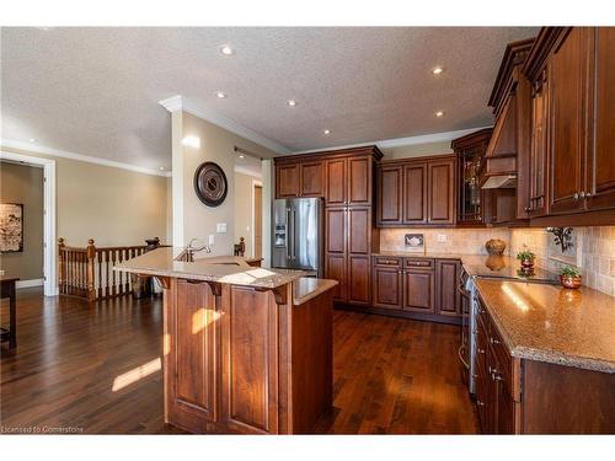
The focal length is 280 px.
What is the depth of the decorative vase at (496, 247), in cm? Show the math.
Edge pixels: (484, 246), (506, 246)
Real span ≈ 28.3 cm
Span in pixels = 506 - 484 = 22 px
Distance = focal length × real span / span in pixels = 280 × 28.3 / 22 = 360.2 cm
